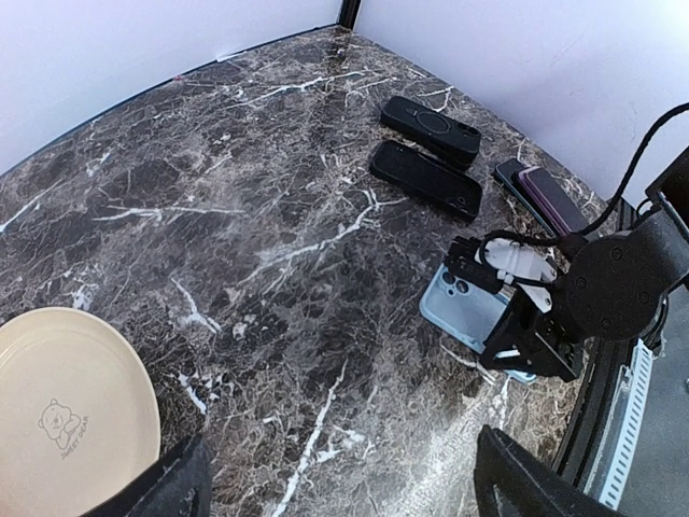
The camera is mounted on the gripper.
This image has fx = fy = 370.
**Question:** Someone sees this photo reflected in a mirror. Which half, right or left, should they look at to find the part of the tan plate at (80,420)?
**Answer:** right

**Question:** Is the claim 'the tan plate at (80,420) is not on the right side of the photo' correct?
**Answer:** yes

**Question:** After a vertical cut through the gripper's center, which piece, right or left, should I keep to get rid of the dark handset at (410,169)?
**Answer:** left

